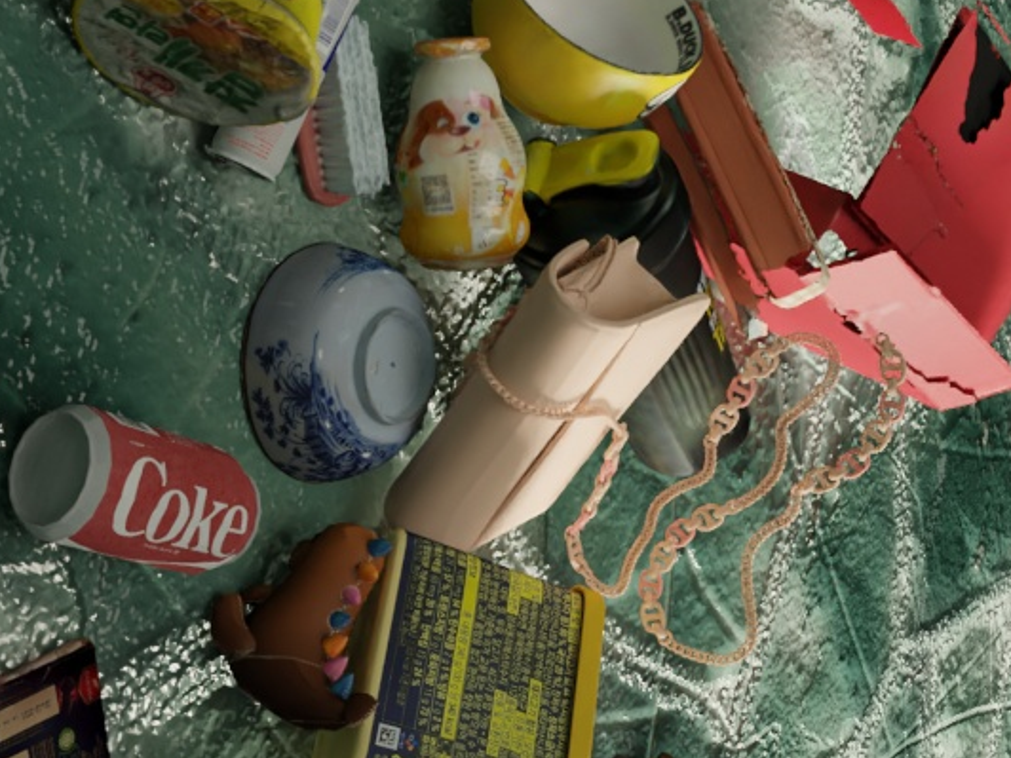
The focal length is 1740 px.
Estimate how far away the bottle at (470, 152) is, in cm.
82.9
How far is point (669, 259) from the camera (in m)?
0.88
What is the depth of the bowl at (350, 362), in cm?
79.6
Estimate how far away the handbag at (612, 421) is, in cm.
79.7
